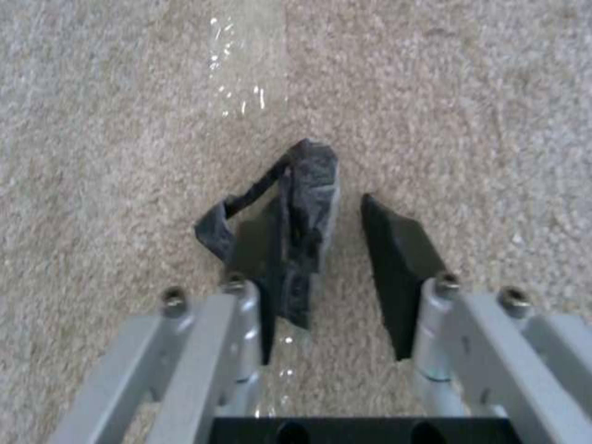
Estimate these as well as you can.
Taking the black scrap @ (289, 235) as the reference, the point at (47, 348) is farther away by 2.5 centimeters.
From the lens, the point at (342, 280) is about 12.6 centimeters away.
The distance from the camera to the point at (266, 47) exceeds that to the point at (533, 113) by 3.2 centimeters.
